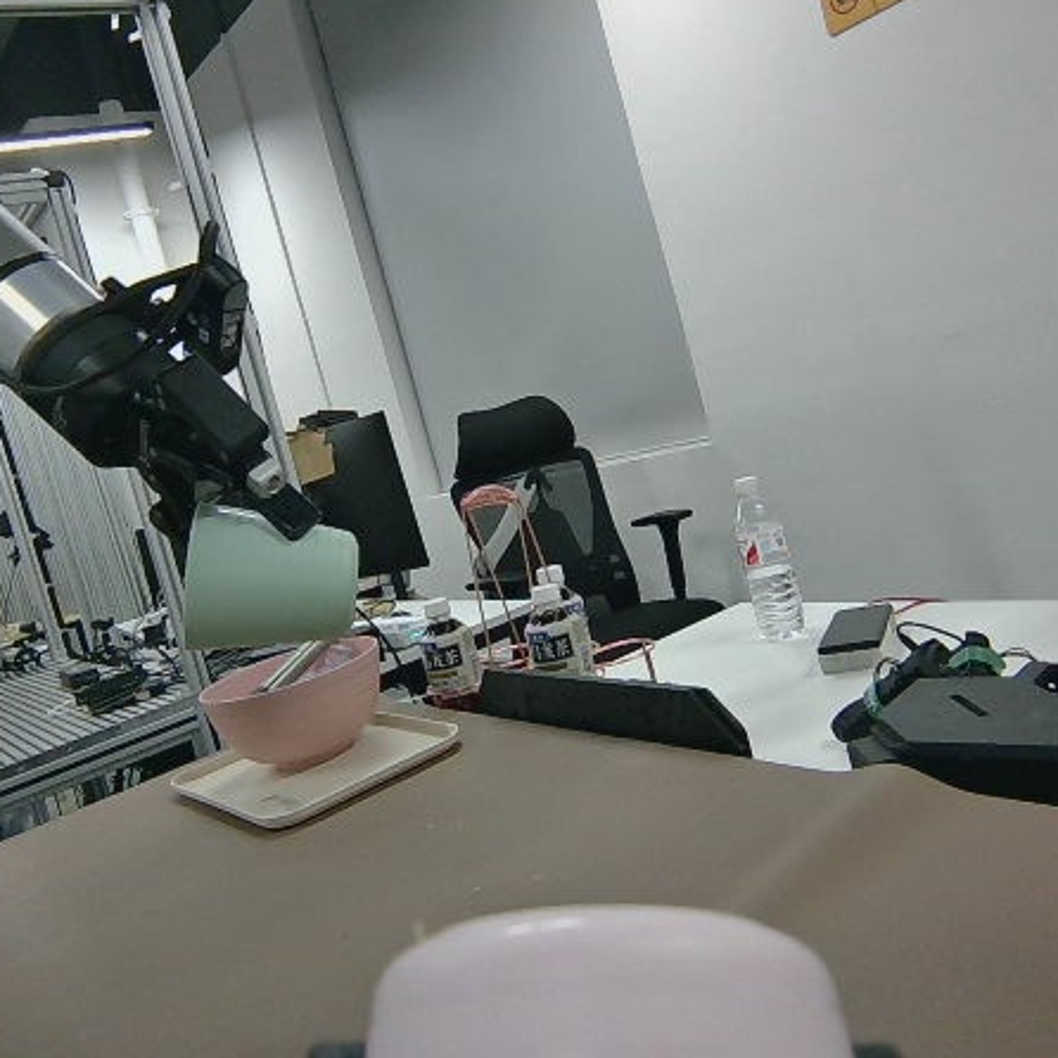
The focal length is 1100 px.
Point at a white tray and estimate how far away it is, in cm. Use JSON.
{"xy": [243, 786], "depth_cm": 114.3}
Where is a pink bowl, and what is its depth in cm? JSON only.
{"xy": [304, 724], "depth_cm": 111.4}
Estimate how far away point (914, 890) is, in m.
0.590
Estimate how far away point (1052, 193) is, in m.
2.426
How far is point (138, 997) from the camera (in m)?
0.720
